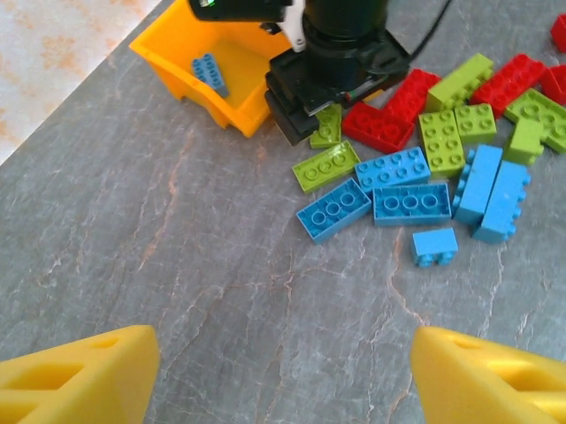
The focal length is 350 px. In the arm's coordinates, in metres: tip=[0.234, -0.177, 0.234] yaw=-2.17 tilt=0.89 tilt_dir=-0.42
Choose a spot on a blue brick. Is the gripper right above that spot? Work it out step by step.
Blue brick: pixel (347, 203)
Going straight down, the gripper lands at: (345, 359)
Error right in the picture ~ 0.014 m
Error up in the picture ~ 0.139 m
Picture right, in the arm's axes = (cos(yaw), sin(yaw)) = (cos(-2.17), sin(-2.17)) = (-0.564, -0.826)
Picture up, in the arm's axes = (-sin(yaw), cos(yaw)) = (0.826, -0.564)
Move = error right * picture right + error up * picture up = 0.014 * (-0.564, -0.826) + 0.139 * (0.826, -0.564) = (0.107, -0.090) m
Goal = tip + move = (0.234, -0.177) + (0.107, -0.090) = (0.341, -0.267) m
Length of the move = sqrt(0.107**2 + (-0.090)**2) = 0.140 m
Lined up (within 0.02 m)? 0.140 >= 0.02, so no
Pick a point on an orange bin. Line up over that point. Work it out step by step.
Orange bin: pixel (178, 39)
Going straight down, the gripper lands at: (345, 359)
Error right in the picture ~ -0.175 m
Error up in the picture ~ 0.375 m
Picture right, in the arm's axes = (cos(yaw), sin(yaw)) = (cos(-2.17), sin(-2.17)) = (-0.564, -0.826)
Picture up, in the arm's axes = (-sin(yaw), cos(yaw)) = (0.826, -0.564)
Move = error right * picture right + error up * picture up = -0.175 * (-0.564, -0.826) + 0.375 * (0.826, -0.564) = (0.408, -0.067) m
Goal = tip + move = (0.234, -0.177) + (0.408, -0.067) = (0.642, -0.244) m
Length of the move = sqrt(0.408**2 + (-0.067)**2) = 0.413 m
Lined up already (within 0.02 m)? 0.413 >= 0.02, so no
